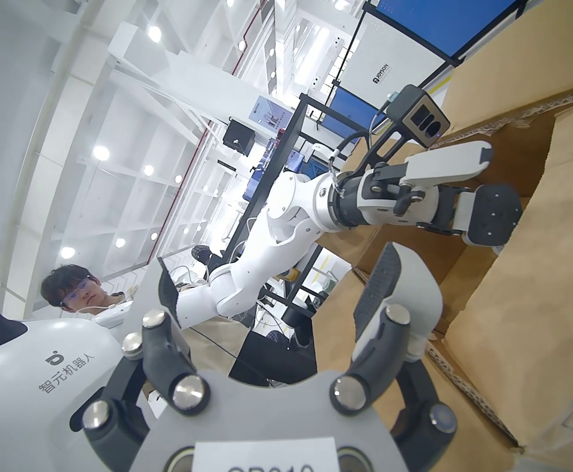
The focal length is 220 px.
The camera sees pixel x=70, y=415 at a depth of 9.3 in.
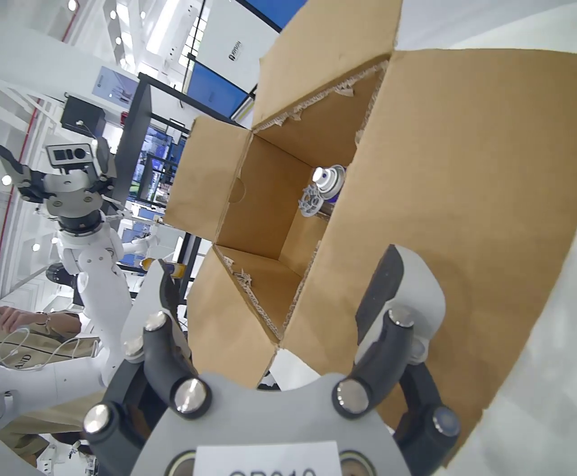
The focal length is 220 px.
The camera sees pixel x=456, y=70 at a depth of 4.8 in.
